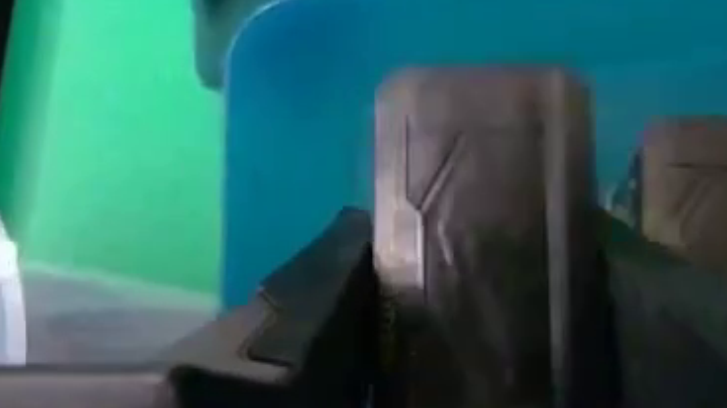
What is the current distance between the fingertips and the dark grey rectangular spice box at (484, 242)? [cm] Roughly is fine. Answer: 2 cm
